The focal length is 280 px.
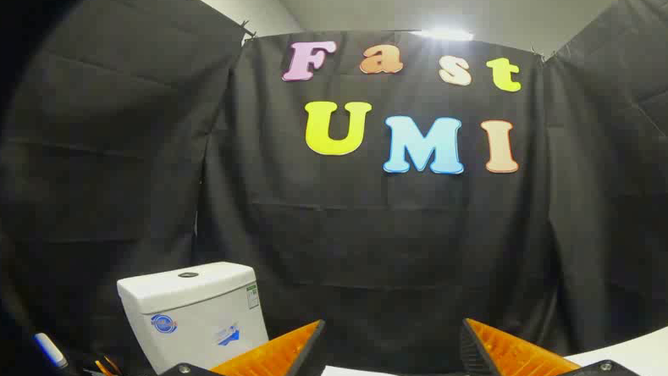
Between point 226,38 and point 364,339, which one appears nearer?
point 364,339

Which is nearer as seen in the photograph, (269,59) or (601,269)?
(601,269)

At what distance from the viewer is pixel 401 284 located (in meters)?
1.029

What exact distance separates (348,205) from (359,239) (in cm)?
16.8

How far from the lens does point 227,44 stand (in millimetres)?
1496

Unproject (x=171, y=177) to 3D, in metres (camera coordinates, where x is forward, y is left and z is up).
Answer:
(1.154, 0.784, 0.073)

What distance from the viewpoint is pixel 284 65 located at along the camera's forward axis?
4.968 ft

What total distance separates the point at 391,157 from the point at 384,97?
1.292 feet

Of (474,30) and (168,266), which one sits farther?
(474,30)

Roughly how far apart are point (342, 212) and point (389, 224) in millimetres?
202

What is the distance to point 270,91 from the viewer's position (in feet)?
4.687

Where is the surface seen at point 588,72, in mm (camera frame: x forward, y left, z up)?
(787, -1148, 702)

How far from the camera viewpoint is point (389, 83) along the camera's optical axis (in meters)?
1.353

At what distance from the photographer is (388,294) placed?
1031 mm

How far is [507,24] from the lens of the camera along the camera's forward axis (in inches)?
82.93

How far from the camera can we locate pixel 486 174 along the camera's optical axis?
3.547ft

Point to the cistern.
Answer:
(94, 371)

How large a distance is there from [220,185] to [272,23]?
93.88 inches
